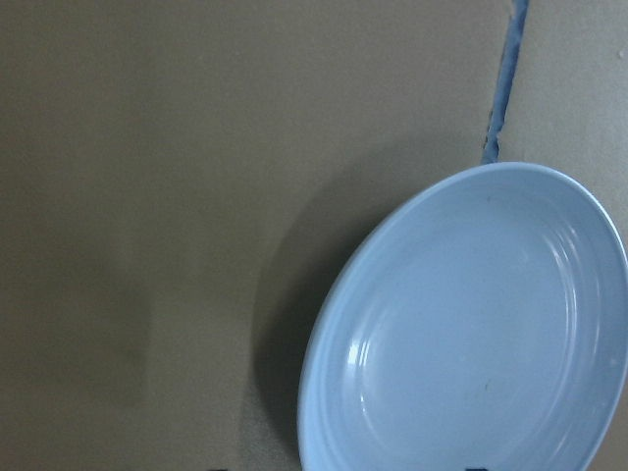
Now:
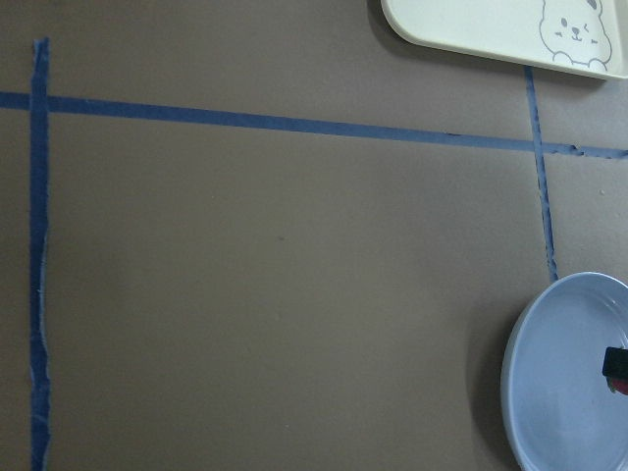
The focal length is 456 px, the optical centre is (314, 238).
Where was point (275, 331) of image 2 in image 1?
out of view
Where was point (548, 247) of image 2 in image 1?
[494, 114]
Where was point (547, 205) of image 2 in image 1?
[517, 38]
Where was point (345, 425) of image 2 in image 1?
out of view
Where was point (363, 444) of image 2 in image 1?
out of view
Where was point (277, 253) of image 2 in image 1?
out of view
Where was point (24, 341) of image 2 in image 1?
out of view
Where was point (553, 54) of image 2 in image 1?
out of view
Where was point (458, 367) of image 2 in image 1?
[252, 278]
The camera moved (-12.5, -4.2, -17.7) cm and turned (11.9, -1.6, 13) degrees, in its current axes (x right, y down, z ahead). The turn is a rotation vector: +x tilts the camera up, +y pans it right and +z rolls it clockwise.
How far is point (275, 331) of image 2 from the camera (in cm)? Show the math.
Same point in image 1: out of view, so can't triangulate
Depth ≈ 30.7 cm
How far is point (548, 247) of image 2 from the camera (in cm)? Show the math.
Same point in image 1: (494, 114)
Lens distortion: small
Corrected for the turn = (494, 114) rotated by (-11.9, 1.6, -13) degrees = (480, 173)
Parallax in y = 173 - 247 = -74 px
Pixels from centre = 173 - 238 = -65 px
Depth = (focal length · move down - pixels from centre · move ahead) / parallax = (456 · (-4.2) - (-65) · (-17.7)) / (-74) = (-1915.2 - 1150.5) / (-74) = -3065.7 / (-74) = 41.4 cm
